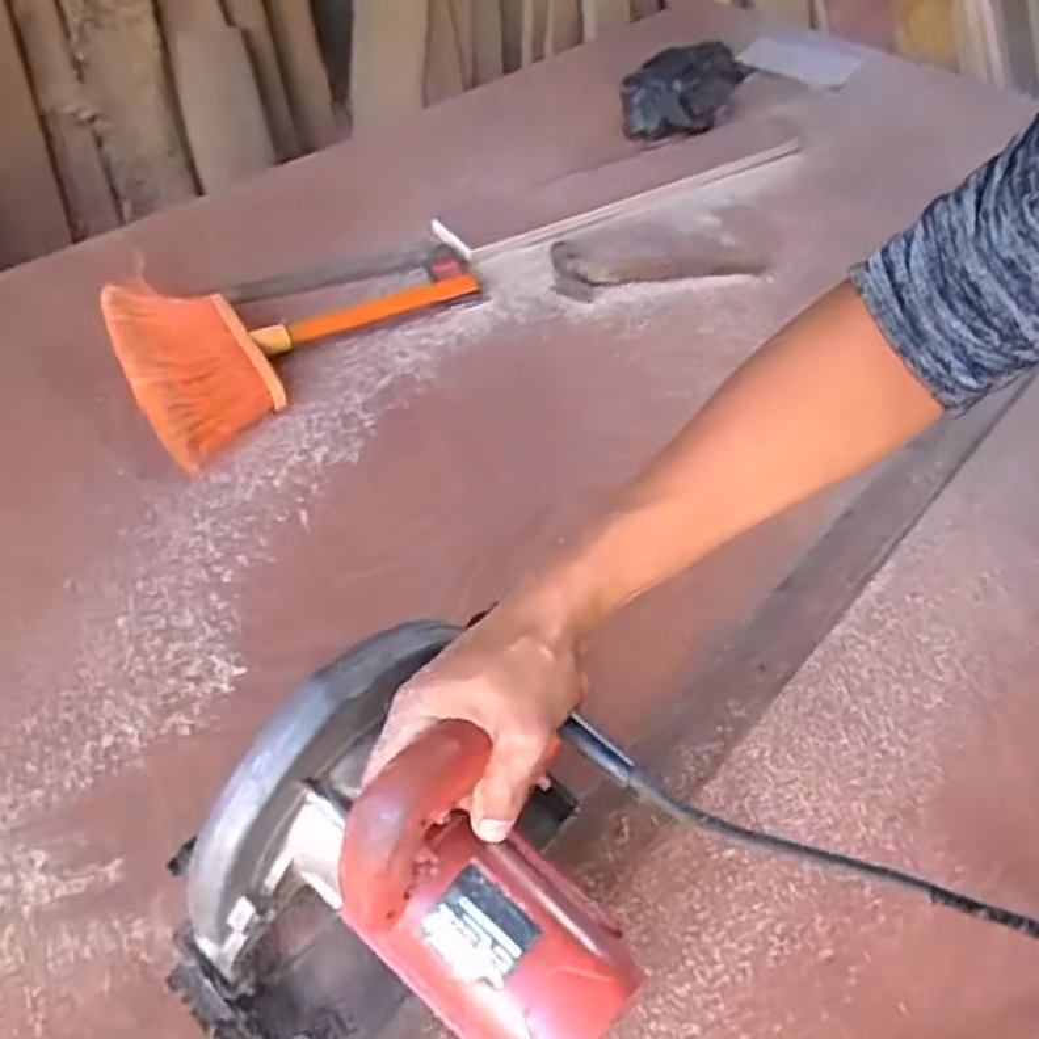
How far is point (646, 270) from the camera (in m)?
1.03
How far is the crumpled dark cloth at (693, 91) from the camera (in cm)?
122.3
